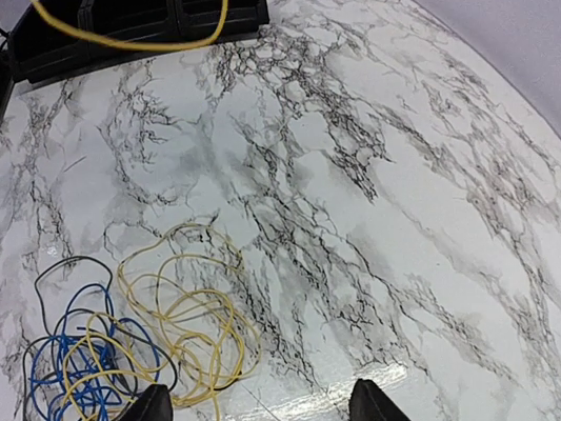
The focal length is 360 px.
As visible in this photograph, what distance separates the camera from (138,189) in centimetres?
31.1

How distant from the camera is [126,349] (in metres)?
0.23

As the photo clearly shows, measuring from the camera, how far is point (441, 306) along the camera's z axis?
0.849 feet

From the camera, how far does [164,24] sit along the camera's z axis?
0.41 metres

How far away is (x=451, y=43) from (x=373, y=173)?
33.8 centimetres

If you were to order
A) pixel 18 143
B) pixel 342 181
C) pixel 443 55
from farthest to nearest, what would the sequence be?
pixel 443 55, pixel 18 143, pixel 342 181

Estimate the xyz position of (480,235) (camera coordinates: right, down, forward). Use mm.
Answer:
(183, 22, 297)

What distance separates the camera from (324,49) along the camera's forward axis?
1.485ft

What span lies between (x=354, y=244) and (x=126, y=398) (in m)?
0.21

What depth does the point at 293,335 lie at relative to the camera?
9.65 inches

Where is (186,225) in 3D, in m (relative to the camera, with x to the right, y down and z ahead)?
(-0.077, 0.012, 0.292)

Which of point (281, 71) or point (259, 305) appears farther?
point (281, 71)

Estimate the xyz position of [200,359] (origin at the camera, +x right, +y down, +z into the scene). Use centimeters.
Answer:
(-5.4, 10.3, 23.2)

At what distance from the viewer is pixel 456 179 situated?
0.33 metres

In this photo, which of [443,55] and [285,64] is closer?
[285,64]

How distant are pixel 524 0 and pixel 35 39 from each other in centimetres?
73.5

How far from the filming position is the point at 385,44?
47.1 cm

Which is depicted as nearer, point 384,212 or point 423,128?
point 384,212

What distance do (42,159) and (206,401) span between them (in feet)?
0.99

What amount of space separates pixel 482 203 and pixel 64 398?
0.40 m

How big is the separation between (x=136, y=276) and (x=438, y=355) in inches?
9.36

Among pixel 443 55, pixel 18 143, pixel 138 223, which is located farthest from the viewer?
pixel 443 55

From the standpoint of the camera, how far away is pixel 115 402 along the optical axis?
0.21 meters
